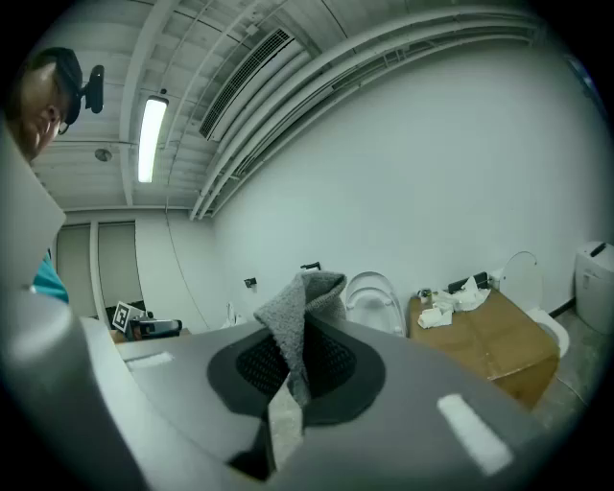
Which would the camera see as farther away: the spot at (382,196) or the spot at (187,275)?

Probably the spot at (187,275).

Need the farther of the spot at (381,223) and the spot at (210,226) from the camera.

The spot at (210,226) is the more distant one.

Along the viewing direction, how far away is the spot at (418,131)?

Approximately 0.80 m.

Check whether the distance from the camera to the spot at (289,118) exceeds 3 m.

Nope

